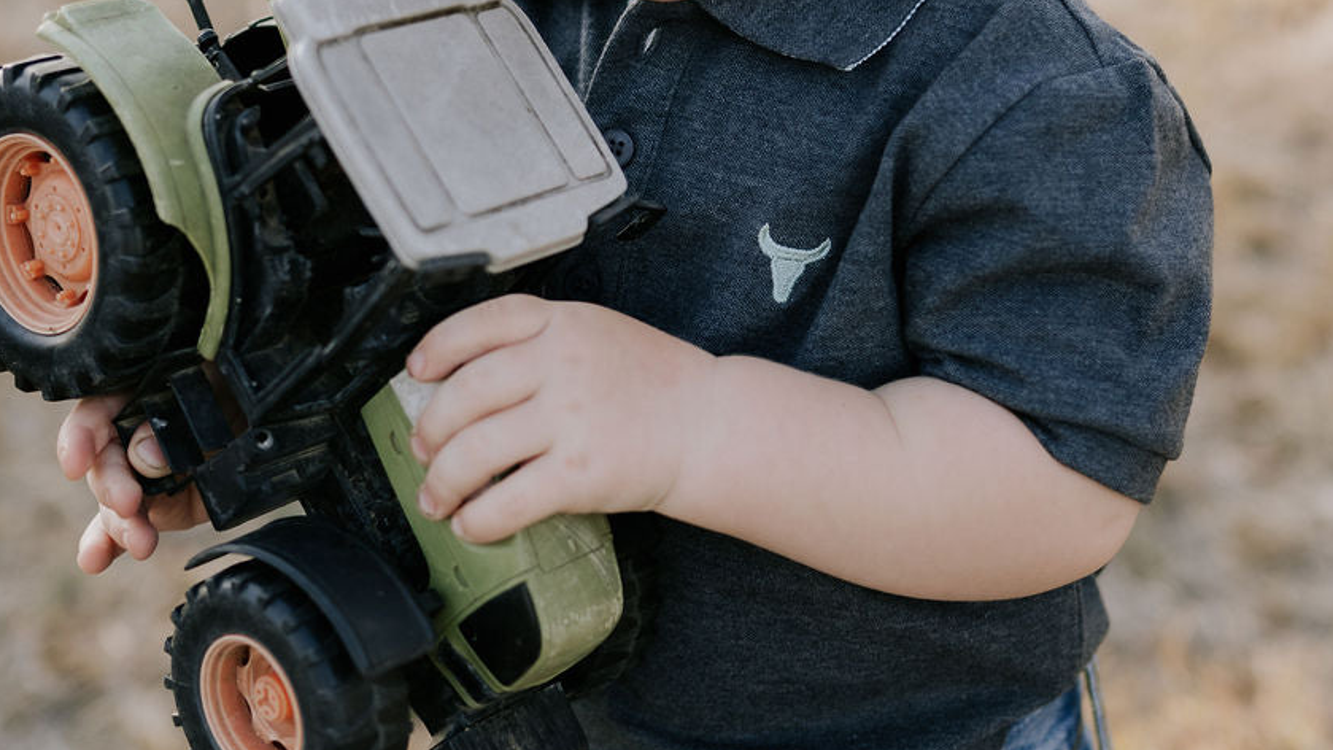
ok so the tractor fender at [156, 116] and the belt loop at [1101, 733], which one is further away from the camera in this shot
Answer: The belt loop sits farther back.
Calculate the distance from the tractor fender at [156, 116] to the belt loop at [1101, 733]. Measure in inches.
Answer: Roughly 15.6 inches in a straight line.
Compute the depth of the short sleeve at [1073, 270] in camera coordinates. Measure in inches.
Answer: It's roughly 23.1 inches from the lens.
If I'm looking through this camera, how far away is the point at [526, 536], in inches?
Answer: The point at [526, 536] sits about 22.1 inches away.
